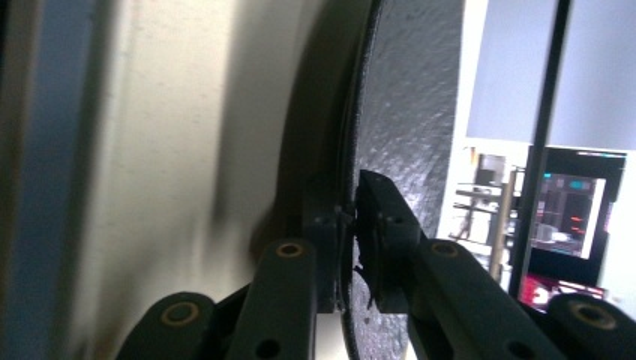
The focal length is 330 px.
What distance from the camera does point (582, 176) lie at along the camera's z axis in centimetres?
126.5

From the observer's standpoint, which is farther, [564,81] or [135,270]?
[564,81]

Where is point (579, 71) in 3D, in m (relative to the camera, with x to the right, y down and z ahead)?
(0.883, -0.365, 1.089)

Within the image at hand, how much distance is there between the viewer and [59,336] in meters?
0.06

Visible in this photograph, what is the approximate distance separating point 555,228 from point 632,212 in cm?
24.6

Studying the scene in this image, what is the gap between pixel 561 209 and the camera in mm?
1331

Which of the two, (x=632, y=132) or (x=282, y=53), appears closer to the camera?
(x=282, y=53)

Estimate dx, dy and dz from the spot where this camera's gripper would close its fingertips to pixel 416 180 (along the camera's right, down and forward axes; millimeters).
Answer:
(47, -6, 71)

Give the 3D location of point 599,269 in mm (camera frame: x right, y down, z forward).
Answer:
(1156, 368, 1328)

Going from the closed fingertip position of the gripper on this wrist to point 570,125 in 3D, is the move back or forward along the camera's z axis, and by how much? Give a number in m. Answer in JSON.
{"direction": "forward", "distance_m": 1.033}

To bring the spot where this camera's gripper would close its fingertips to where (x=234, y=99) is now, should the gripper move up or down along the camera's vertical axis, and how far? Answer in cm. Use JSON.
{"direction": "up", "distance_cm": 2.7}

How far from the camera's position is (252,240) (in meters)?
0.10

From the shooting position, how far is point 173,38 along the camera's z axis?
0.221 feet

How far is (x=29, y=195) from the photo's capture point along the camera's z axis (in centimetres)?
5.4

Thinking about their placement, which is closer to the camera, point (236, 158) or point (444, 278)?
point (444, 278)

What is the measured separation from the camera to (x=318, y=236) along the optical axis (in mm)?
77

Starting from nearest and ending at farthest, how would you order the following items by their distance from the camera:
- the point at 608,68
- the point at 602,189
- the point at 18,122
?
the point at 18,122
the point at 608,68
the point at 602,189

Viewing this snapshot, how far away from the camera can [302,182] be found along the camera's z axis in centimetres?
9.4

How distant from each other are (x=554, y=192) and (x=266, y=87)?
1.58 meters

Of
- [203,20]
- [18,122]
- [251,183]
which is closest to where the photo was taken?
[18,122]

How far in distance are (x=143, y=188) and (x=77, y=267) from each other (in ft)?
0.06

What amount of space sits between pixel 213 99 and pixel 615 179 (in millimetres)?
1621

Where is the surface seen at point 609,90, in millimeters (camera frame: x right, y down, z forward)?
(962, -293, 1066)

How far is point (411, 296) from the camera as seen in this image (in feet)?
0.24

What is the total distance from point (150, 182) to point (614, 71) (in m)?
1.44

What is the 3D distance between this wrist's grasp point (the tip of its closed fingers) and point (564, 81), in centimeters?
135.9

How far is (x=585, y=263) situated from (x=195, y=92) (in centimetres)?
174.7
